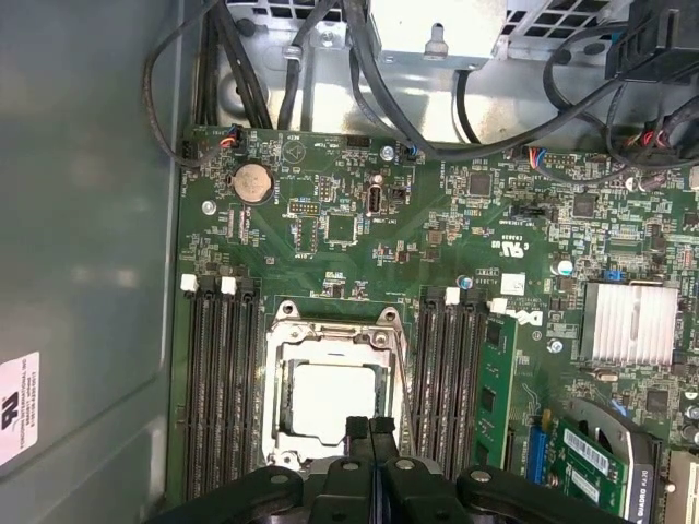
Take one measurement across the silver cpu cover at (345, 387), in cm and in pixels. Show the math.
True span ≈ 7.5 cm
Edge pixels: (265, 383), (402, 390)
Apparent span = √((402 − 265)² + (390 − 383)²) = 137 px
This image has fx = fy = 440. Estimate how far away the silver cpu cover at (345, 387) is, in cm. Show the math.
Depth = focal length × true span ÷ apparent span = 440 × 7.5 ÷ 137 = 24.1 cm
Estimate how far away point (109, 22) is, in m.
0.163
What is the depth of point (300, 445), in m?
0.233
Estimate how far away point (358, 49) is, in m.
0.165
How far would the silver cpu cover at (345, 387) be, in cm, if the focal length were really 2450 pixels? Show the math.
Depth = focal length × true span ÷ apparent span = 2450 × 7.5 ÷ 137 = 134.1 cm
